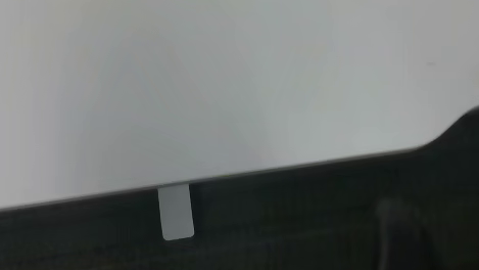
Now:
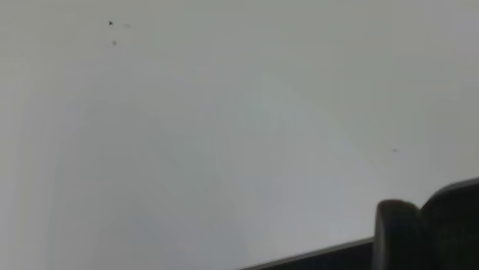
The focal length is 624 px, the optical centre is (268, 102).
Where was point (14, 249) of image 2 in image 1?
[33, 127]
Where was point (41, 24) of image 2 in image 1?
out of view
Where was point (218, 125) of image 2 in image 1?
[246, 19]
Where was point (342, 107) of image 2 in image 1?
[381, 11]
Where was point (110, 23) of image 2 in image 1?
out of view
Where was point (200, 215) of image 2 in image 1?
[222, 112]
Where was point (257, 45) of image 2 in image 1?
out of view
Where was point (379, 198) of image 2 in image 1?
[408, 112]
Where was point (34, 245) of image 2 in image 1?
[52, 126]
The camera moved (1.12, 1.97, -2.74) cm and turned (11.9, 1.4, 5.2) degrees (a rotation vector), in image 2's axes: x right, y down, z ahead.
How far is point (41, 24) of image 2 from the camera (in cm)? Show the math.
Match in image 1: out of view, so can't triangulate
Depth by eye ≈ 56.0 cm
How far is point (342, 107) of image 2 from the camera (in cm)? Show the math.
Match in image 1: (381, 11)
Lens distortion: small
Without the rotation = (381, 11) rotated by (-11.9, -1.4, -5.2) degrees = (362, 132)
Disparity in y = 132 − 107 = 25 px
Pixels from centre = 132 − 102 = 30 px
Depth = (focal length × move down − pixels from centre × move ahead) ÷ disparity = (624 × 1.97 − 30 × (-2.74)) ÷ 25 = (1229.28 − (-82.2)) ÷ 25 = 1311.48 ÷ 25 = 52.5 cm
